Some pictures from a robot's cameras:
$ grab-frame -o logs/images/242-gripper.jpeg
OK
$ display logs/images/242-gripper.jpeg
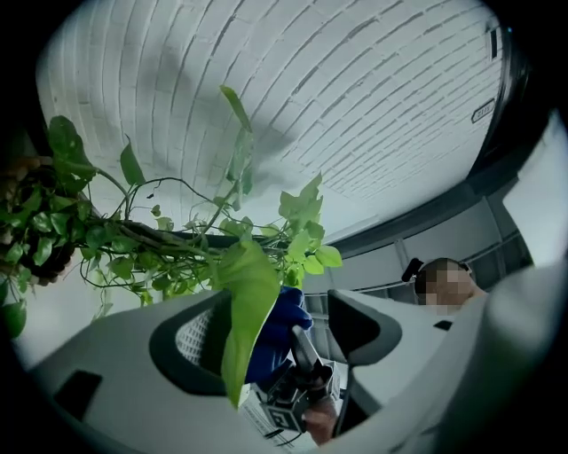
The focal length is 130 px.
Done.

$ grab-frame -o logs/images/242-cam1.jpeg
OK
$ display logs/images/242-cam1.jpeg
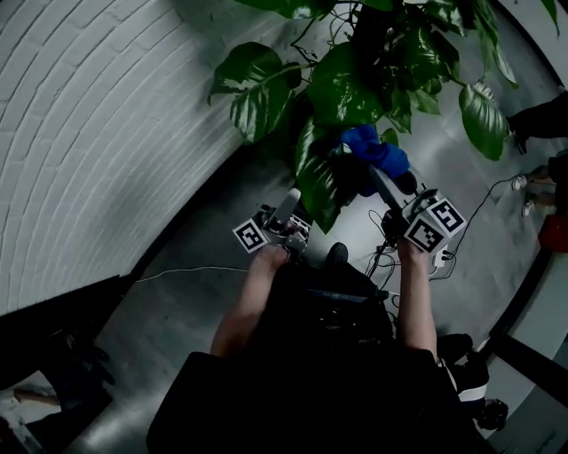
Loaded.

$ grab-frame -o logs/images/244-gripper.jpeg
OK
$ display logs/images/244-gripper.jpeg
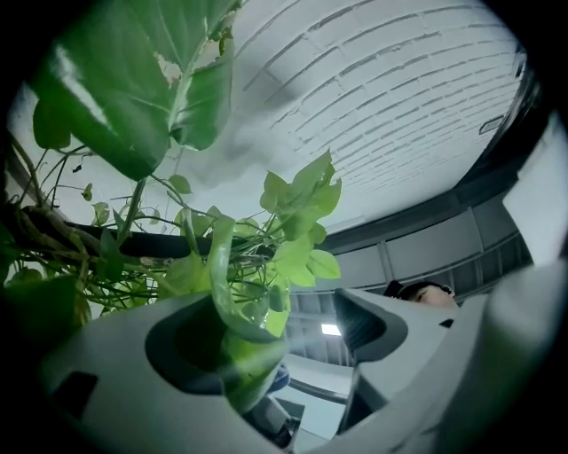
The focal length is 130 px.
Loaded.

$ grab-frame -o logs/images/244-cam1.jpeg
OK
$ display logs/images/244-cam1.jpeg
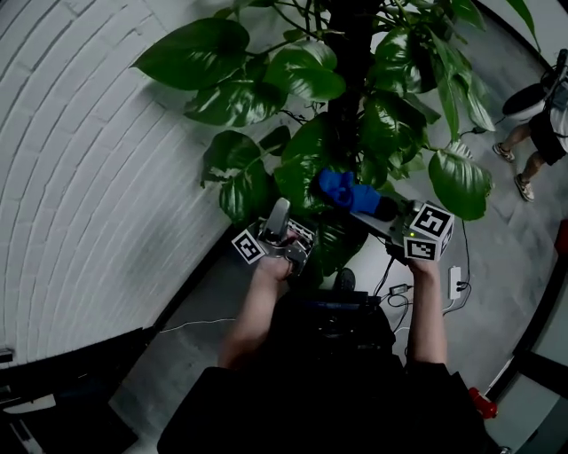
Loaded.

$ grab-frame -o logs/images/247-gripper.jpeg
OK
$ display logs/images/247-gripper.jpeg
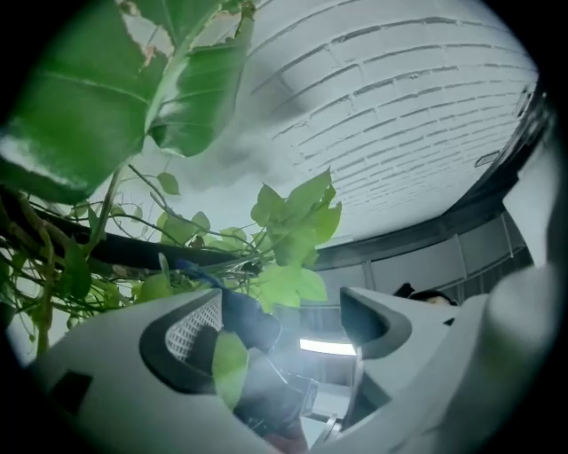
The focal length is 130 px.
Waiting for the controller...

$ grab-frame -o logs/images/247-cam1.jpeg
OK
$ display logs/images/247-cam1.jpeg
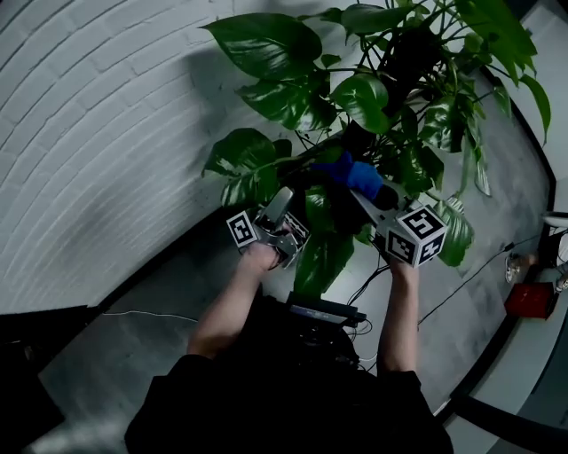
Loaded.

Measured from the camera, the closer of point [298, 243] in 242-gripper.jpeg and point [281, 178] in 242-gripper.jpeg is point [298, 243] in 242-gripper.jpeg.
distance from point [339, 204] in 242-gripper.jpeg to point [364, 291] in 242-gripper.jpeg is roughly 169.4cm
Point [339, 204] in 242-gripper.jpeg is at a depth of 107.0cm.
